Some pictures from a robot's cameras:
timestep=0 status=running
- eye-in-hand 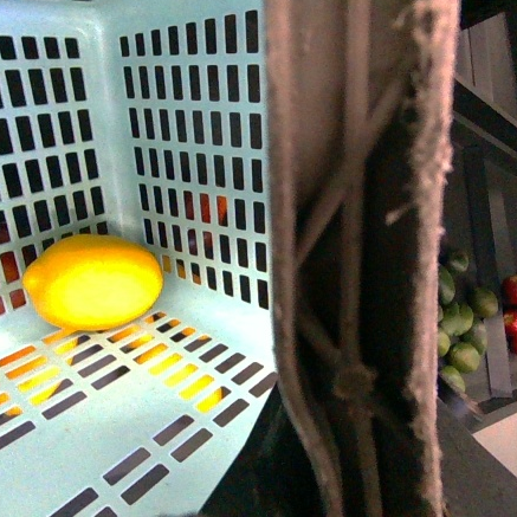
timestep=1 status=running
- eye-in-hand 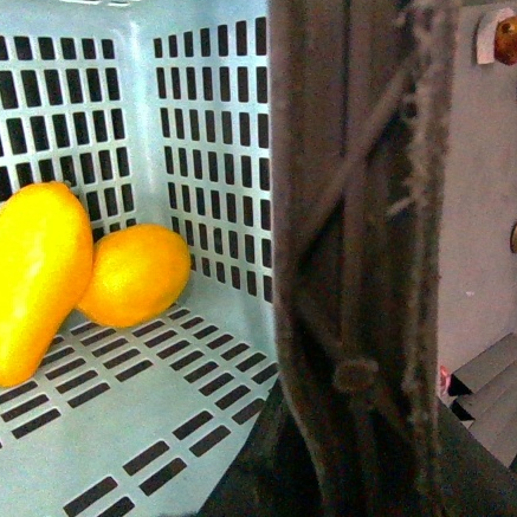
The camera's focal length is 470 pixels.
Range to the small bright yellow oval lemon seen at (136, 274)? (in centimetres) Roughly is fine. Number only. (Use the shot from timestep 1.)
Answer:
31
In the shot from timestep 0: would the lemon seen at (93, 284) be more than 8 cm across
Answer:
No.
